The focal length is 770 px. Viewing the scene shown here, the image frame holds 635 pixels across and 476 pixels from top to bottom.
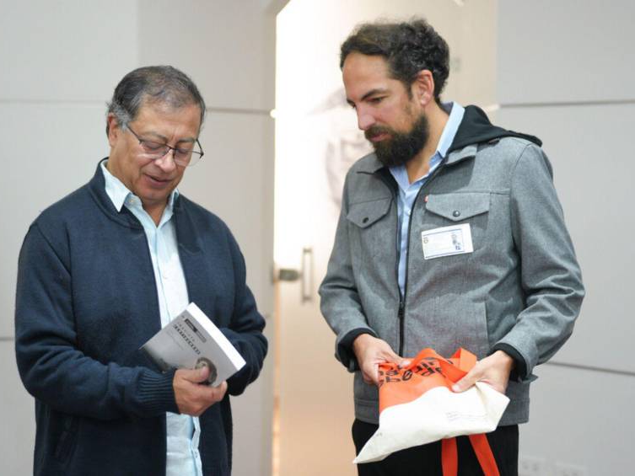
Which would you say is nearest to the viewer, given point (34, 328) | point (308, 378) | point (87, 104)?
point (34, 328)

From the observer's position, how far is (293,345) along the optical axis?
14.5ft

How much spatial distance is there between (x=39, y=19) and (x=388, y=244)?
1770 mm

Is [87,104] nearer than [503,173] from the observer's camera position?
No

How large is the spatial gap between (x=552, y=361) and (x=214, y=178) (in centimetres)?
159

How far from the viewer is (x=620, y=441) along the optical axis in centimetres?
301

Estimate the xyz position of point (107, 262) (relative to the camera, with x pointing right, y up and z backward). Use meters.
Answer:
(-0.48, -0.06, -1.75)

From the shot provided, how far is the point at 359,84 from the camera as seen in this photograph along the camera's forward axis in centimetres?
205

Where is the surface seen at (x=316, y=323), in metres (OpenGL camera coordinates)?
(0.00, -0.48, -4.37)

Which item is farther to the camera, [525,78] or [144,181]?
[525,78]

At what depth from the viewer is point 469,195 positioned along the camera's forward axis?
1.93 m

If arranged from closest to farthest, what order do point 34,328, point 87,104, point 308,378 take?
point 34,328
point 87,104
point 308,378

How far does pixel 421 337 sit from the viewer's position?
6.33 feet

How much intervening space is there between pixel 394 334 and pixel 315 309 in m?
2.42

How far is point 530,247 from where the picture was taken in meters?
1.87

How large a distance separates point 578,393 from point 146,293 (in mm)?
2018

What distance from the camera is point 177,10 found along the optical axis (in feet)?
10.1

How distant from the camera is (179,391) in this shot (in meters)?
1.69

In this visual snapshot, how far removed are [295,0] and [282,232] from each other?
1313 millimetres

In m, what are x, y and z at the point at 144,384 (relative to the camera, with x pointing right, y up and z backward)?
(-0.38, -0.32, -1.69)

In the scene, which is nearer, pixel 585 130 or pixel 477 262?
pixel 477 262

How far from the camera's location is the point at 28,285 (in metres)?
1.69

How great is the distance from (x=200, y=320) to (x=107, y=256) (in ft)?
1.02
